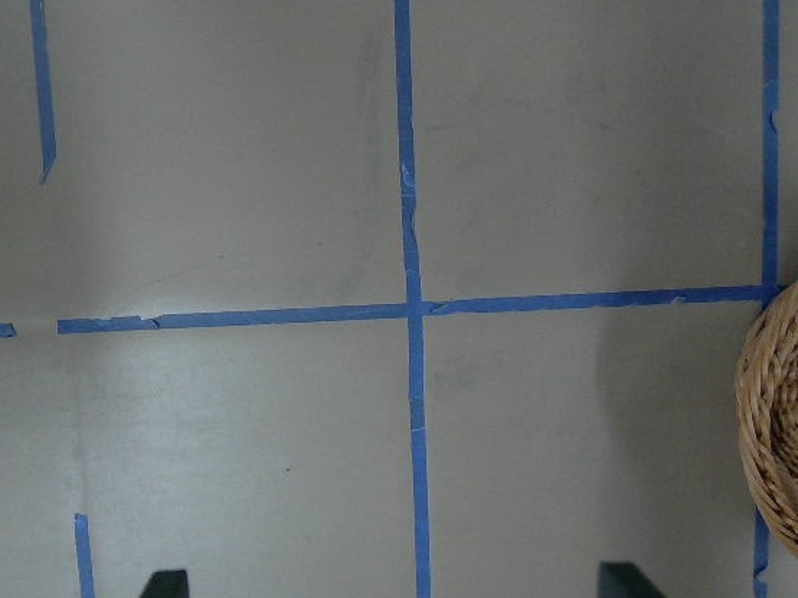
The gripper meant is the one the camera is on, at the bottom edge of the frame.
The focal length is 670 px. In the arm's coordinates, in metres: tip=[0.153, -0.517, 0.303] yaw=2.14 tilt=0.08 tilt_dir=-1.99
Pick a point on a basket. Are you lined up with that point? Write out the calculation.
Basket: at (767, 368)
Spot straight below the gripper: (377, 402)
Error right in the image ≈ 0.219 m
Error up in the image ≈ 0.026 m
Image right, in the arm's axes = (cos(yaw), sin(yaw)) = (cos(2.14), sin(2.14)) = (-0.539, 0.842)
Image up, in the arm's axes = (-sin(yaw), cos(yaw)) = (-0.842, -0.539)
Move = error right × image right + error up × image up = 0.219 × (-0.539, 0.842) + 0.026 × (-0.842, -0.539) = (-0.140, 0.170) m
New position = tip + move = (0.153, -0.517) + (-0.140, 0.170) = (0.013, -0.347) m
Length of the move = √((-0.140)² + 0.170²) = 0.220 m
Lined up (within 0.02 m)? 0.220 ≥ 0.02, so no
